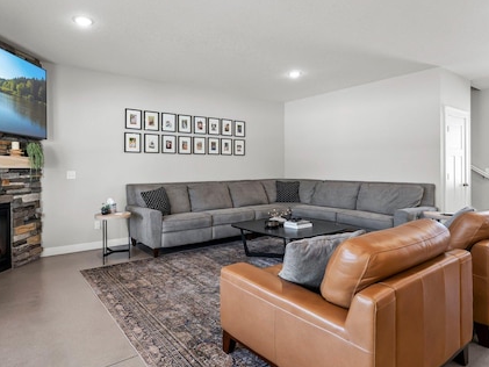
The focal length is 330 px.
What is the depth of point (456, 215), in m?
2.252
